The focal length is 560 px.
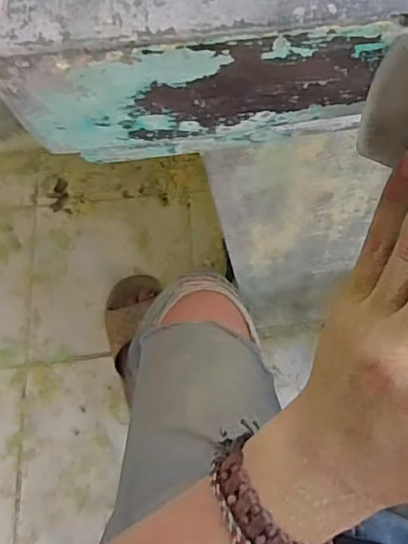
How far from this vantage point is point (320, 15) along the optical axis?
6.56 inches

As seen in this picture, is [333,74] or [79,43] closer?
[79,43]

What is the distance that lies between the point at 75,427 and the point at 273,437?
86.7cm

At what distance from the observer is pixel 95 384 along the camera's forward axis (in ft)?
3.53

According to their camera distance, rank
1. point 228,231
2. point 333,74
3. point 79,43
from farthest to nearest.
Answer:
point 228,231 → point 333,74 → point 79,43

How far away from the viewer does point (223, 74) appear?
19.0 centimetres

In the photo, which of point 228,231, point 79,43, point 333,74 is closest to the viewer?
point 79,43

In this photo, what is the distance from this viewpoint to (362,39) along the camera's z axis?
0.17 metres

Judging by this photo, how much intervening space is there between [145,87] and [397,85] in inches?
3.57

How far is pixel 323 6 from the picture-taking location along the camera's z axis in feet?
0.55

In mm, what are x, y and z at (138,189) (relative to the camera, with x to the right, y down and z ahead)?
(-126, -168, 1141)

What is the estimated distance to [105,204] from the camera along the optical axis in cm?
115.0

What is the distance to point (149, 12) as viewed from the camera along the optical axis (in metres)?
0.17

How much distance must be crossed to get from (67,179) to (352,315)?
103.4 centimetres

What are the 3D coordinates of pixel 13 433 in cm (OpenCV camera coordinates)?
(-31.4, 26.1, 109.5)

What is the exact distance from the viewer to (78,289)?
1.12 meters

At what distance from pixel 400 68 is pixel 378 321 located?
0.09 m

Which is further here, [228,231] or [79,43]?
[228,231]

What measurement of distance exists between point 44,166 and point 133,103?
41.87 inches

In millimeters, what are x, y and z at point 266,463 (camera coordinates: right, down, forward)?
(28, 78, 254)

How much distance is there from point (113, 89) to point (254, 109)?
5.5cm

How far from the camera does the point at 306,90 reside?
0.671 feet
